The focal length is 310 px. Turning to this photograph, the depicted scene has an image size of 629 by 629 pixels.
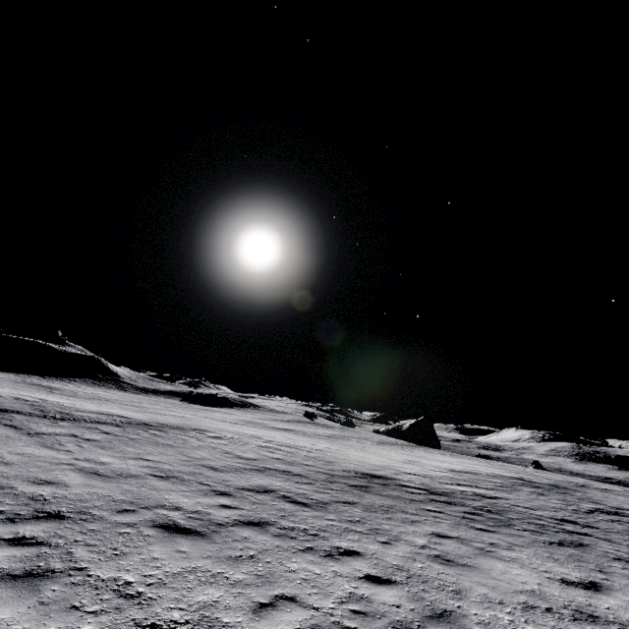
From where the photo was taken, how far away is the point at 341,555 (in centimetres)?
631

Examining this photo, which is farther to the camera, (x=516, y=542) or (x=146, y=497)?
(x=516, y=542)

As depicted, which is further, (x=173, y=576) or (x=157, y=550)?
(x=157, y=550)

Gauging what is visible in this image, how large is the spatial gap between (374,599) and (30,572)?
4.92 m

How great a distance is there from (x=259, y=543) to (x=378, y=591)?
2.40 m

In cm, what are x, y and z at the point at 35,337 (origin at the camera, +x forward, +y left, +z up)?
(7594, 6728, -558)

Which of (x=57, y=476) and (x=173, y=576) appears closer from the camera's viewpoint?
(x=173, y=576)

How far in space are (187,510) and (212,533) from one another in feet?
4.40

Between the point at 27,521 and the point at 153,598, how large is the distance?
10.9 feet

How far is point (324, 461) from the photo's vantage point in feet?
59.1

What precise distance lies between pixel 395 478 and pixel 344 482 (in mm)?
4619

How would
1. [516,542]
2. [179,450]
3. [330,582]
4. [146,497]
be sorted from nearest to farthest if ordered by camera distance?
[330,582] → [146,497] → [516,542] → [179,450]

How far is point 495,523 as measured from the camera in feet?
36.2

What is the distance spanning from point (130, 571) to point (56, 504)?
10.4 ft

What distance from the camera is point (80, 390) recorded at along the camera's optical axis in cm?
3962

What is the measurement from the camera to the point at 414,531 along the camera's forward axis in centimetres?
867

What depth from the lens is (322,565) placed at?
577 cm

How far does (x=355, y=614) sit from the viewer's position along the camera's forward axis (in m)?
4.47

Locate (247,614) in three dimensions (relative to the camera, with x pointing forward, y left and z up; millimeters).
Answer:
(4082, 874, -3897)

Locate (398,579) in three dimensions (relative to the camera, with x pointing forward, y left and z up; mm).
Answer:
(5730, -1531, -4826)

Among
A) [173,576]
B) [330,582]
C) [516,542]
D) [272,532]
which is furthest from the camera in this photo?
[516,542]

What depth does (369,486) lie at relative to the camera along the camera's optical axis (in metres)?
13.3

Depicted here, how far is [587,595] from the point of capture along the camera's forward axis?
6477 mm
